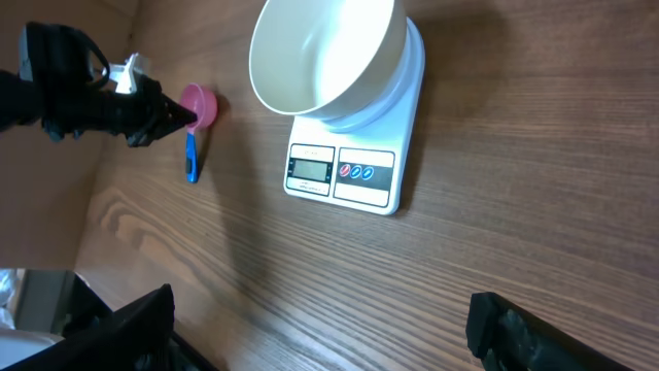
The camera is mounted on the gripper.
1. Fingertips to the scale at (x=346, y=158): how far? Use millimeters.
270
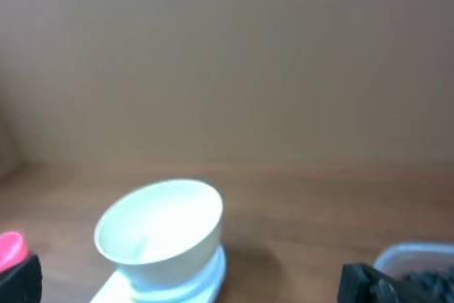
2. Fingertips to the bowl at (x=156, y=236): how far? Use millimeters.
390
